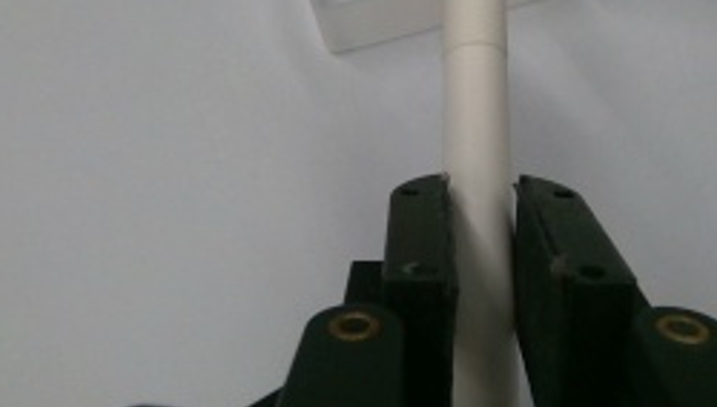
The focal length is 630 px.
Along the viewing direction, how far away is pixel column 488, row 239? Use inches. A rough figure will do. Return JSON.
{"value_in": 4}
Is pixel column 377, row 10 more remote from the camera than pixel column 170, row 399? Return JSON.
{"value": true}
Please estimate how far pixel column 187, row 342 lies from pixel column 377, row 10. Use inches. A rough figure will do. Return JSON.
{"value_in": 4}
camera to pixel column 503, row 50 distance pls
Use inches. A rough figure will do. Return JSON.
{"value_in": 4}
